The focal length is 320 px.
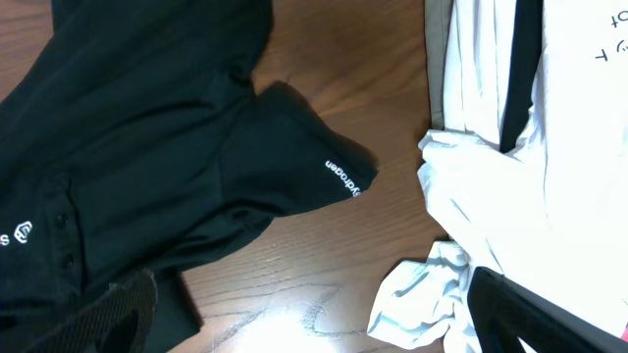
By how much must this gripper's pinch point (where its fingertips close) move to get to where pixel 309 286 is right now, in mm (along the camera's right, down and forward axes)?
(-1, 83, 242)

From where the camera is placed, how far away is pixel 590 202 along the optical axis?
0.921 feet

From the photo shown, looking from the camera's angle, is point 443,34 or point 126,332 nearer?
point 126,332

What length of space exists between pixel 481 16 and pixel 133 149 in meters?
0.39

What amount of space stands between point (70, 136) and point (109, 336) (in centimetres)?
36.2

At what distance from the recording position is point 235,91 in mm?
352

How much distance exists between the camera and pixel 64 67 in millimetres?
356

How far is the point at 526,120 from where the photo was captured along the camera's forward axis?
1.003 feet

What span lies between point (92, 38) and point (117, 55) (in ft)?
0.12

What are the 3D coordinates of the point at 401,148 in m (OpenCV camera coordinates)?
(0.097, -0.028, 0.342)

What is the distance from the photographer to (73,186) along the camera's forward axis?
1.152 ft

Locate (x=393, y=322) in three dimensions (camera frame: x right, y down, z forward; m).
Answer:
(0.085, 0.150, 0.324)

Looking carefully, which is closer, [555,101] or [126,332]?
[126,332]

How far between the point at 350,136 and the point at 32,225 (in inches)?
14.35

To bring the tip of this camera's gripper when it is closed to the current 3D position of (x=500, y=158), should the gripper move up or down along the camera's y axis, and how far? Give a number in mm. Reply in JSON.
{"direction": "up", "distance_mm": 50}

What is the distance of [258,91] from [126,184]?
179 mm

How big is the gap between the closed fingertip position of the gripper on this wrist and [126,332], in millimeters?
50

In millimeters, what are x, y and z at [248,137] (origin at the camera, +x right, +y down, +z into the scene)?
(-68, -41, 348)

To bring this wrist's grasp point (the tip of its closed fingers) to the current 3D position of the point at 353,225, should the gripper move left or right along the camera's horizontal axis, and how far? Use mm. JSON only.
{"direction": "right", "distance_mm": 46}

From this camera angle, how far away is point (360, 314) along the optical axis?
1.091ft

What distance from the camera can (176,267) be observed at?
34.1 cm

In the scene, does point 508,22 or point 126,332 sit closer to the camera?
point 126,332

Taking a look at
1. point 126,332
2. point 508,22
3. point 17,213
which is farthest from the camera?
point 17,213

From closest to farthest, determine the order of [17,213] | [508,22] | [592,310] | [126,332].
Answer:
[126,332] → [592,310] → [508,22] → [17,213]

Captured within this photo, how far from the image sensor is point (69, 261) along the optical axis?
34.7cm

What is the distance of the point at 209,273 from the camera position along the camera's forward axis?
1.120ft

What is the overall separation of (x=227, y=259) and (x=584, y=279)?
338 millimetres
